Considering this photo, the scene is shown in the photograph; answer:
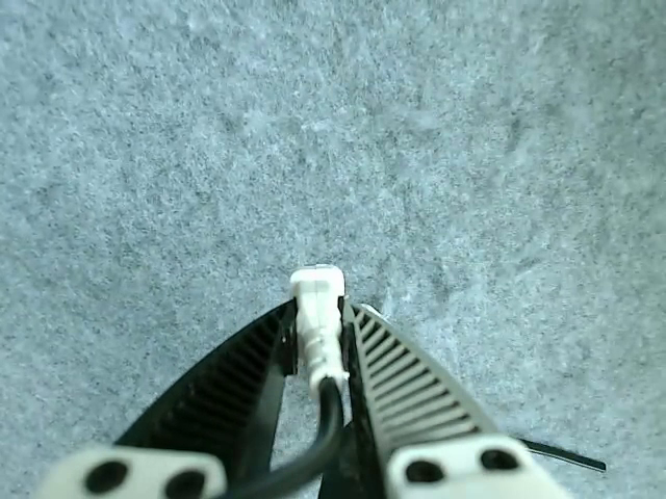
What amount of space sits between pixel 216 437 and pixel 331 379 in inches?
1.28

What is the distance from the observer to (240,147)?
17.4 cm

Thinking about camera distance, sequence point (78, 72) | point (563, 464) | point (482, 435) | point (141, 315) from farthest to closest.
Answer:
point (563, 464) → point (141, 315) → point (78, 72) → point (482, 435)

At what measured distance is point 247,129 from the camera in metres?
0.171

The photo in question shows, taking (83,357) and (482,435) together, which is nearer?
(482,435)

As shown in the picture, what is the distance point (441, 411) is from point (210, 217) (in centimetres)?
12.6

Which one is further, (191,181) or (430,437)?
(191,181)

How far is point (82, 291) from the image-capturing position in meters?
0.193

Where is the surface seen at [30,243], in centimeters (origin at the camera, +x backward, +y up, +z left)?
(-18.2, 0.3, 11.6)

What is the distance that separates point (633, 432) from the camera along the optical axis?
0.266m

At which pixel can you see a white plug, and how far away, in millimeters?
[317,334], 125 millimeters

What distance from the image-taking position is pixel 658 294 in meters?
0.225

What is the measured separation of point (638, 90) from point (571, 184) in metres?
0.040

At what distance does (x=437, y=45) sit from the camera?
0.162 m

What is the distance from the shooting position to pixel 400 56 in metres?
0.163

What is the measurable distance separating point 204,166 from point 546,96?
0.425 feet

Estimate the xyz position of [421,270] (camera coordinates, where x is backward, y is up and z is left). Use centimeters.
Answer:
(-20.5, -0.8, -4.0)

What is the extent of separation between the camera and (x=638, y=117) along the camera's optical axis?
0.596 ft
